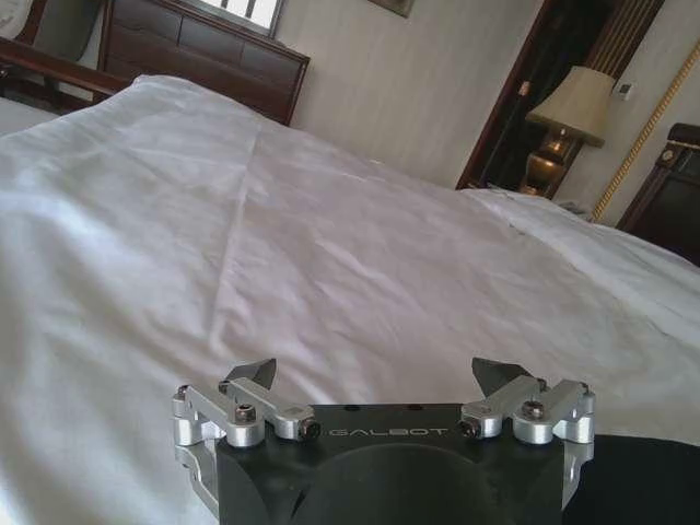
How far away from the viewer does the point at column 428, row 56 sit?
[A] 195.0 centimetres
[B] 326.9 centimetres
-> [B]
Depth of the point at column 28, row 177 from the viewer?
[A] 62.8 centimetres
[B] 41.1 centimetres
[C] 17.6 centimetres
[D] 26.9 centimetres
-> [B]
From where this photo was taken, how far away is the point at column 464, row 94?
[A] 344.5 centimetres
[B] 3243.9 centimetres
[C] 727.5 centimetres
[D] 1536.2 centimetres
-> [A]
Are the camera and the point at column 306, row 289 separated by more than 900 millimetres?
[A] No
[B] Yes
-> [A]
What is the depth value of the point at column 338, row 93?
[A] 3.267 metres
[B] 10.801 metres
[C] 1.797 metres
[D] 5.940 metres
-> [A]
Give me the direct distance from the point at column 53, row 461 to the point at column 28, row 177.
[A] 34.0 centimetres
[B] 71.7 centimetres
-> [A]
